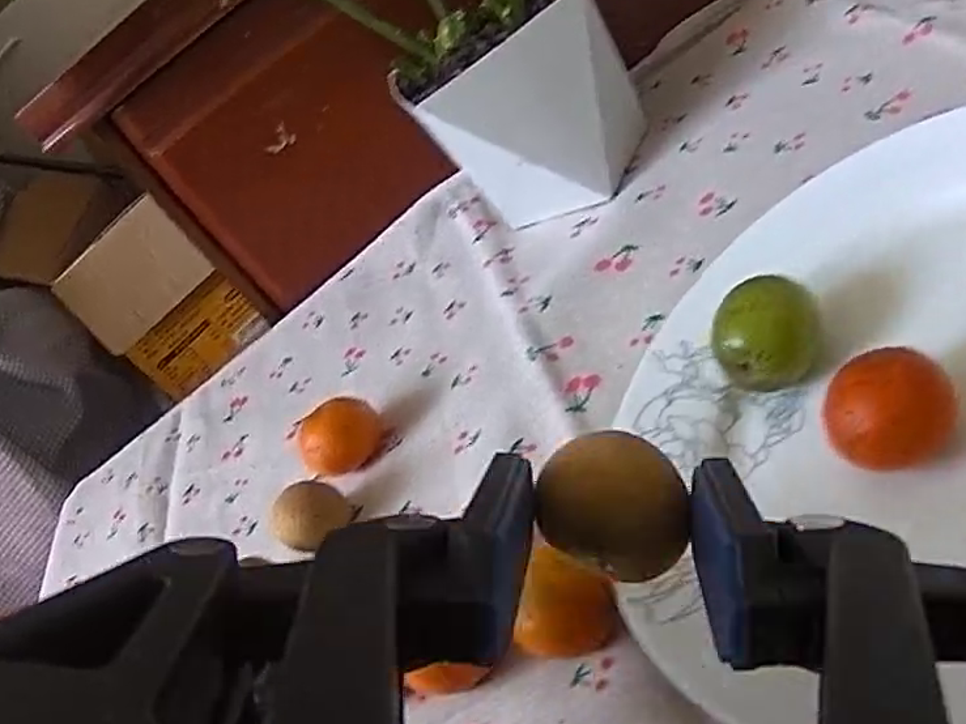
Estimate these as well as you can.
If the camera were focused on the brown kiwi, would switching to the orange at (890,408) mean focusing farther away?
yes
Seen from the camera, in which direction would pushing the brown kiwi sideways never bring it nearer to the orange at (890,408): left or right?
left
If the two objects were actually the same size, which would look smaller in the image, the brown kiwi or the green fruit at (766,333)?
the green fruit
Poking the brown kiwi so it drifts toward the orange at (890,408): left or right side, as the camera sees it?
left
